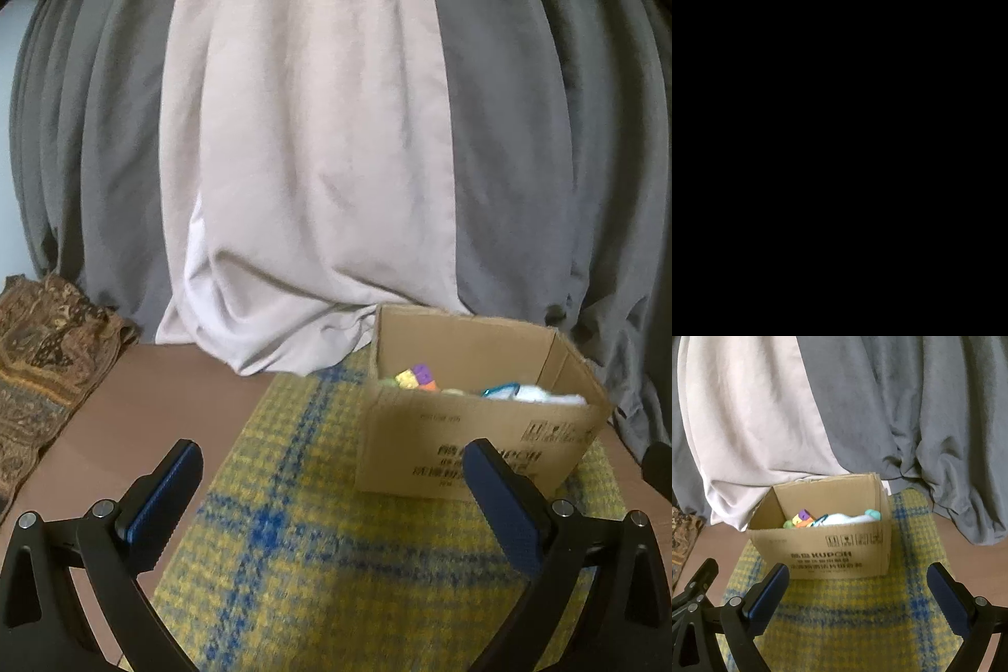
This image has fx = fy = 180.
Based on this photo, what's the distance between the multicoloured cube toy at 804,517 and the round brown table at 997,561? I need it in cm. Answer in JSON. -> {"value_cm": 47.7}
Say the depth of the multicoloured cube toy at 804,517. I need it in cm. Answer in JSON. -> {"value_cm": 39.3}
Does the open cardboard box at 826,555 lie beyond 10 cm of the camera? Answer in JSON. -> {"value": true}
the spot at pixel 774,616 or the spot at pixel 920,462 nearer to camera
Answer in JSON. -> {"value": "spot at pixel 774,616"}
